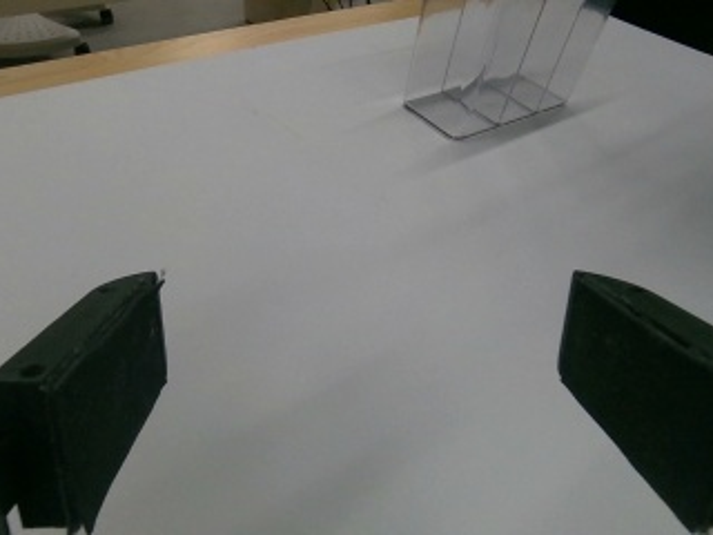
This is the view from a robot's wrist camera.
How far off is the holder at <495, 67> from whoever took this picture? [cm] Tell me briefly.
30.5 cm, roughly.
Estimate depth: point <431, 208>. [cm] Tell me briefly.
Depth: 28.0 cm.
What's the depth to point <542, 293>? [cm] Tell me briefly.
About 24.4 cm from the camera.
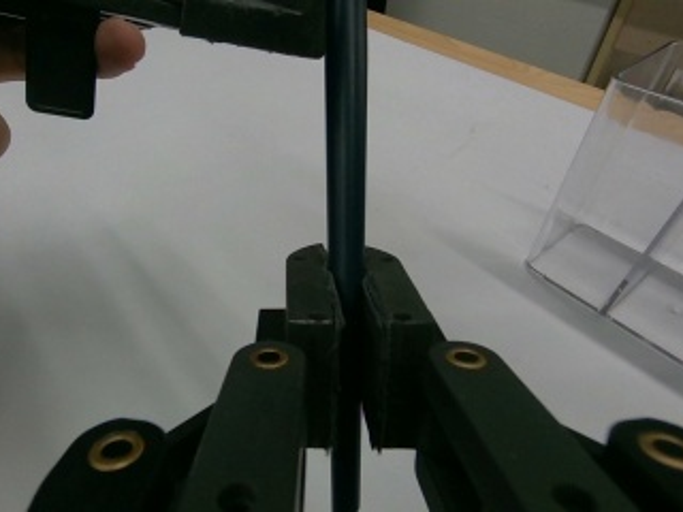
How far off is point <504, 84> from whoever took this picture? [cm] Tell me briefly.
40.8 cm, roughly.
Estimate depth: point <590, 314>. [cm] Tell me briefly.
Depth: 23.0 cm.
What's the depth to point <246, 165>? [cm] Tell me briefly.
About 30.4 cm from the camera.
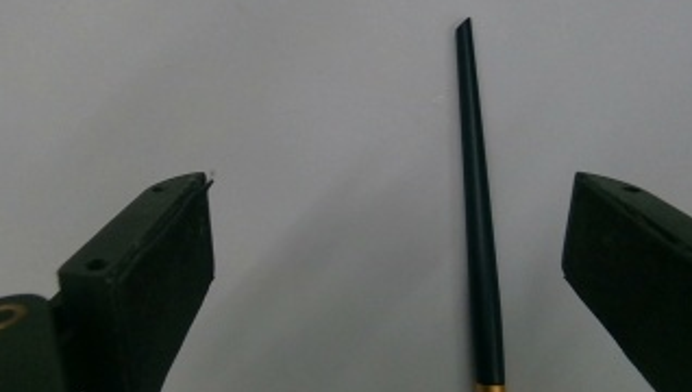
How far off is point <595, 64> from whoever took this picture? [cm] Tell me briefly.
14.4 cm, roughly.
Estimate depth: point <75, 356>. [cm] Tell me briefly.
Depth: 6.4 cm.
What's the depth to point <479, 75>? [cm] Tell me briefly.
About 14.6 cm from the camera.
